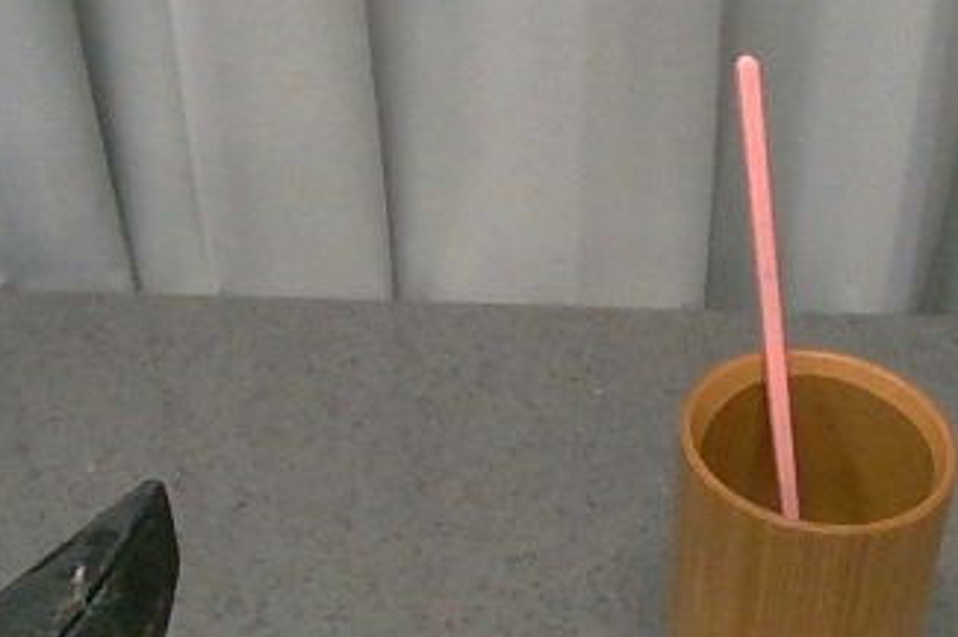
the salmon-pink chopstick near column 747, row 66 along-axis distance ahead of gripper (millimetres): 265
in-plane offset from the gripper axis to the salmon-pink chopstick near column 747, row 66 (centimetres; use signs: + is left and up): (-5.4, -6.2)
